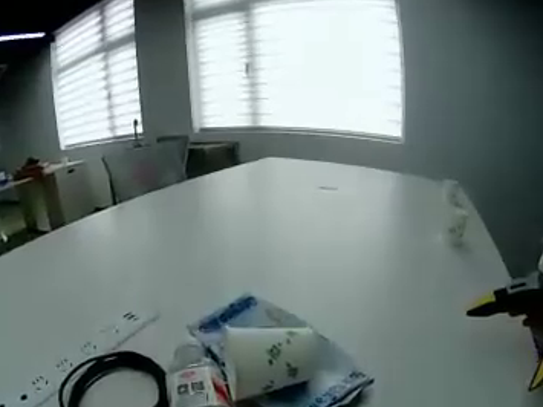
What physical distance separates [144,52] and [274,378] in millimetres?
3179

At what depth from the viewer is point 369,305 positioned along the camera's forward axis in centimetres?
45.6

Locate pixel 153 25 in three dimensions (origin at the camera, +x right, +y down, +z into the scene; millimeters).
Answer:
(-1002, -1767, 2600)

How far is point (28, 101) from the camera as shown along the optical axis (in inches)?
151.44

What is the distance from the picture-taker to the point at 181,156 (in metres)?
1.661

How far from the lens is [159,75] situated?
8.867ft

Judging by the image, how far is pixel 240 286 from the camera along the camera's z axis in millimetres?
501

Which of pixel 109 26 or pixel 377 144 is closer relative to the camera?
pixel 377 144

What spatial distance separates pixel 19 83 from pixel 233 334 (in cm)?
583.3

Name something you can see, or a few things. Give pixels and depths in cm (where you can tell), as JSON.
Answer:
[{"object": "blue plastic pouch", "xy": [299, 384]}, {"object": "coiled black cable", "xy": [115, 393]}, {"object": "paper cup", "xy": [269, 357], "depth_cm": 26.0}, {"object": "white power strip", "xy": [69, 364], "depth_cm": 30.7}, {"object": "white desk", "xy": [387, 265], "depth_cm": 58.6}]

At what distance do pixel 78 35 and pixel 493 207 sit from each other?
452.6 centimetres

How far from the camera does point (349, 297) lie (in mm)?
475

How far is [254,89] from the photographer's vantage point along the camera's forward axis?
2.454m

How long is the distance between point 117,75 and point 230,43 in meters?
1.415

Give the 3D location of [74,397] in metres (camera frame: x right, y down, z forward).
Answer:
(-0.209, 0.196, 0.249)

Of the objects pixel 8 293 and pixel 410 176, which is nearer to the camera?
pixel 8 293

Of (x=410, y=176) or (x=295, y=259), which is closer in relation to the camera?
(x=295, y=259)

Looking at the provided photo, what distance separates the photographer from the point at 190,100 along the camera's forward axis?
8.600 feet
